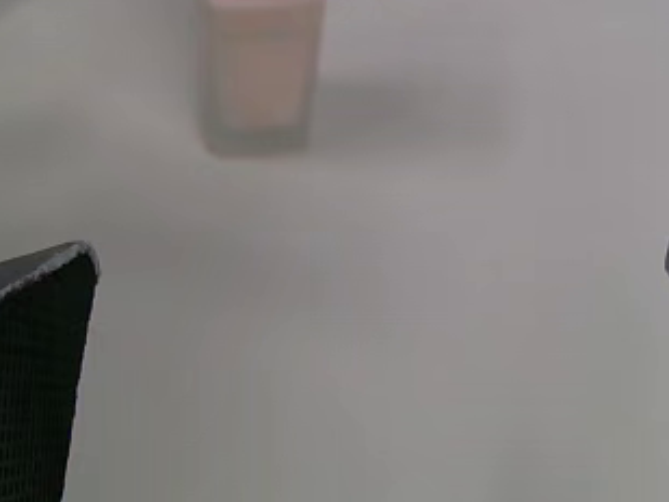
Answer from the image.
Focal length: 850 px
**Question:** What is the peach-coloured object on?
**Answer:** A plain pale grey surface.

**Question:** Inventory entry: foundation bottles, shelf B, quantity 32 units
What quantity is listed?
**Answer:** The listed quantity is 32 units.

**Question:** Taking depth into account, what's the distance between the beige bottle at pixel (258, 1) and the spot at (317, 126)?
**Answer:** 6.2 cm

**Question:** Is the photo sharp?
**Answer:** No, most of the scene is blurry, though the gripper edge at left is clearer.

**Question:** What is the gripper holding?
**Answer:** The gripper doesn't appear to be holding anything.

